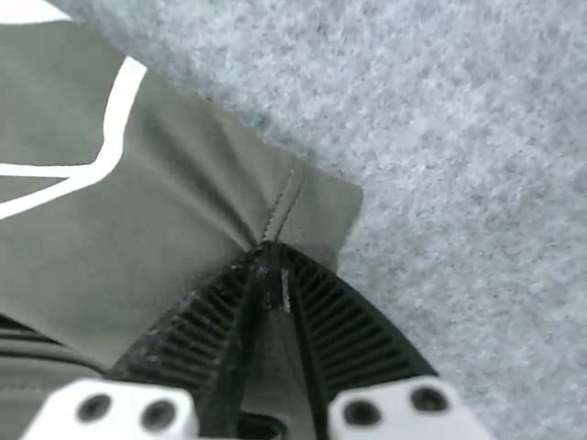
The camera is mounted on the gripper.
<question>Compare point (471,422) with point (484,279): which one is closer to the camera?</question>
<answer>The closer one is point (471,422).</answer>
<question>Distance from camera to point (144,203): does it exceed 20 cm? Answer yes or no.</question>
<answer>No</answer>
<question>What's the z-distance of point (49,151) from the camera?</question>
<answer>It's about 11.2 cm away.</answer>
